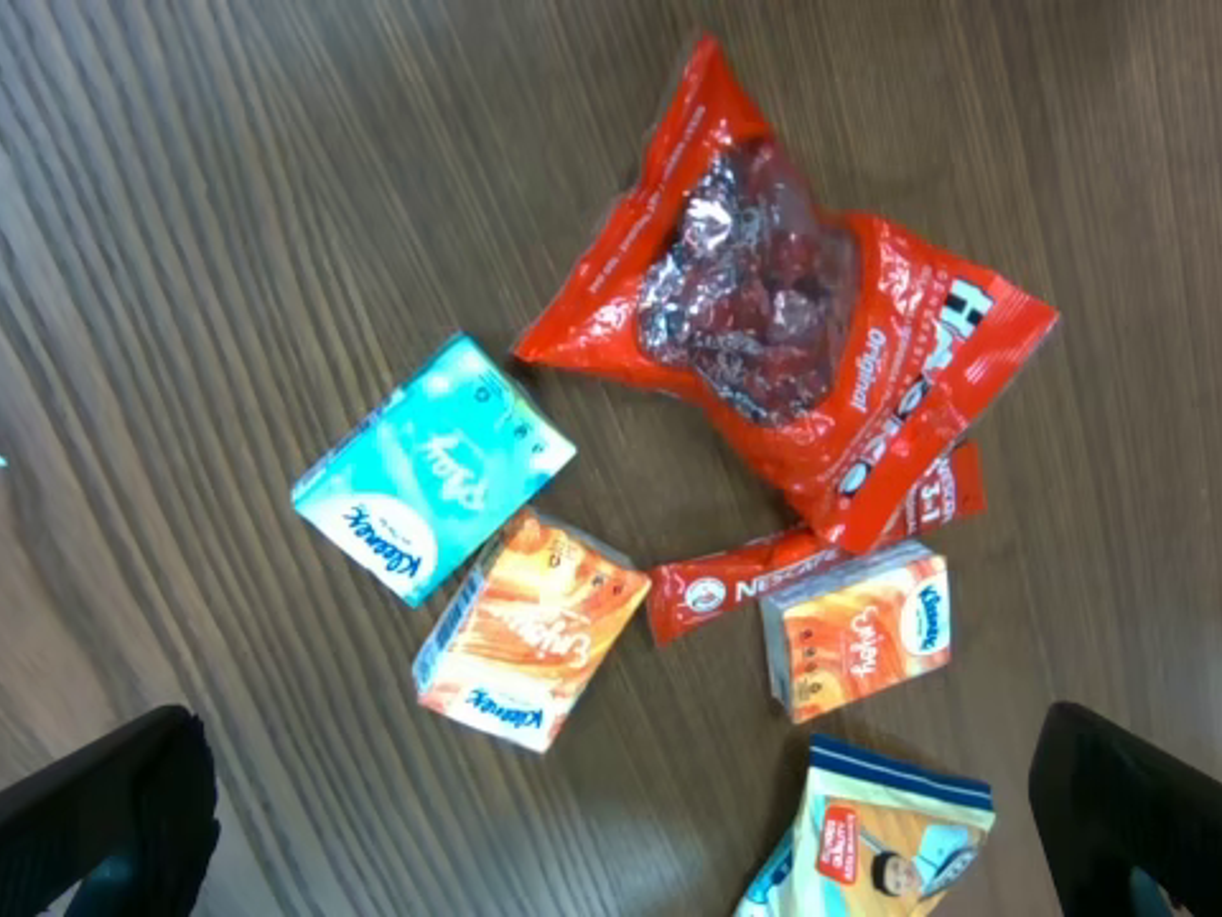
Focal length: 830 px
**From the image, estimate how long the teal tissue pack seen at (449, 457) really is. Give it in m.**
0.073

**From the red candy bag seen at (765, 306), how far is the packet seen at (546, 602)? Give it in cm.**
12.0

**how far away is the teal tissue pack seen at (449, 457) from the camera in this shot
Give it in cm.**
25.2

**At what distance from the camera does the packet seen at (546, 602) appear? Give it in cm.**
27.6

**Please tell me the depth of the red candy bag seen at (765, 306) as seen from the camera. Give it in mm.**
265

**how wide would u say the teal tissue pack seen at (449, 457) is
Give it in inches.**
2.0

